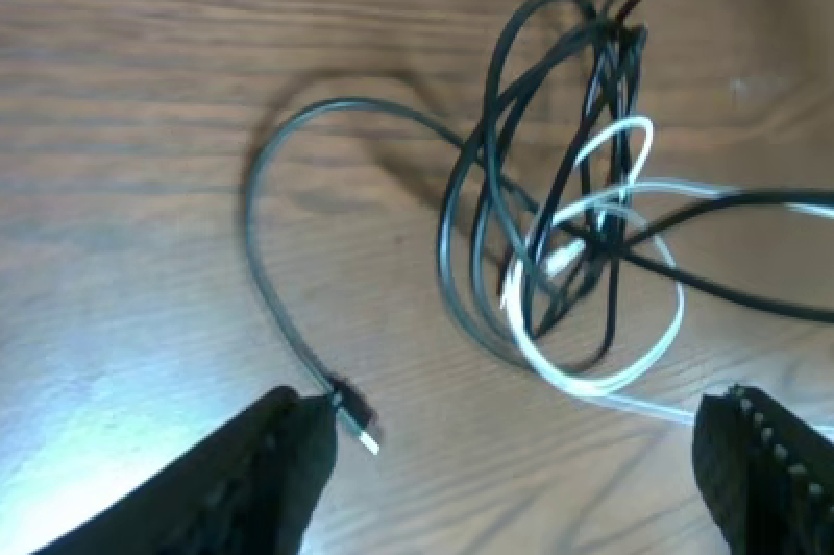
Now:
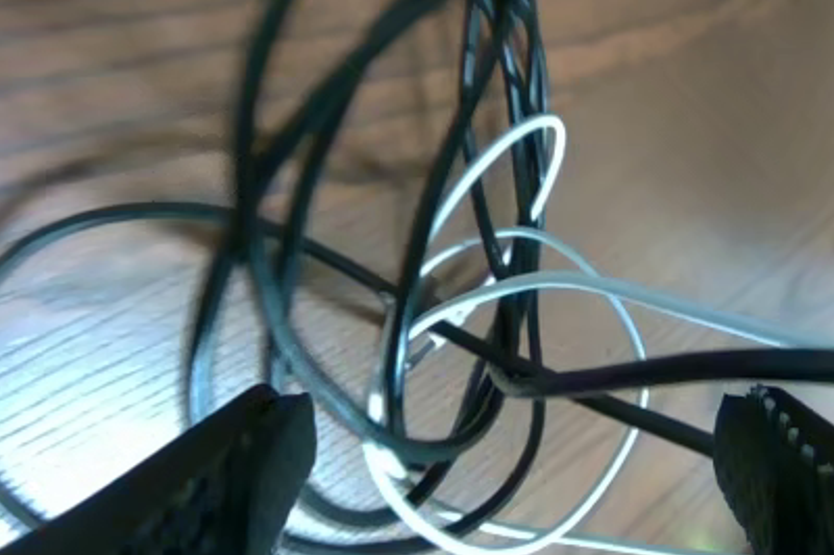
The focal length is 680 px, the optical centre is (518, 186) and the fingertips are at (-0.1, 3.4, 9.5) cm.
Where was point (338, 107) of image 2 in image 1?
[533, 87]
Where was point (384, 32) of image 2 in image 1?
[556, 56]
